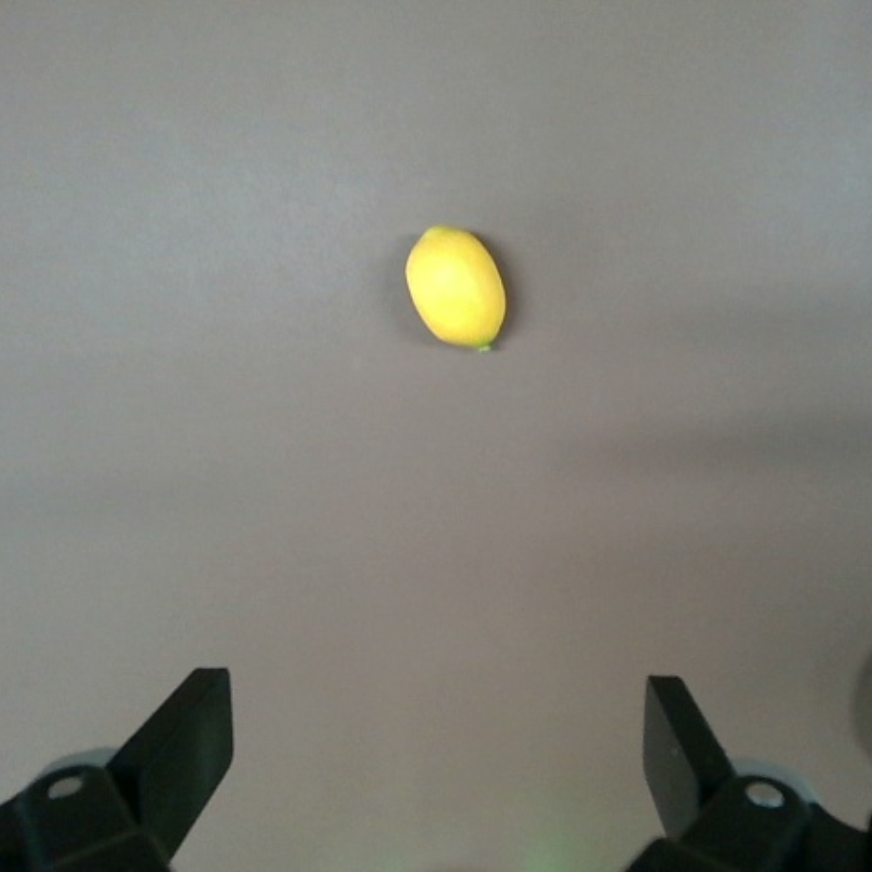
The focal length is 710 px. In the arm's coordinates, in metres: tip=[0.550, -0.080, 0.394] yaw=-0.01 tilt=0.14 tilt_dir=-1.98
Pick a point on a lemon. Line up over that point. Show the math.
Lemon: at (451, 271)
Where the gripper would land: (497, 414)
Error right in the image ≈ -0.027 m
Error up in the image ≈ 0.108 m
Image right, in the arm's axes = (cos(yaw), sin(yaw)) = (cos(-0.01), sin(-0.01)) = (1.000, -0.010)
Image up, in the arm's axes = (-sin(yaw), cos(yaw)) = (0.010, 1.000)
Move = error right × image right + error up × image up = -0.027 × (1.000, -0.010) + 0.108 × (0.010, 1.000) = (-0.026, 0.108) m
Target = tip + move = (0.550, -0.080) + (-0.026, 0.108) = (0.524, 0.028) m
Length of the move = √((-0.026)² + 0.108²) = 0.111 m
Lined up before moving (within 0.02 m)? 0.111 ≥ 0.02, so no
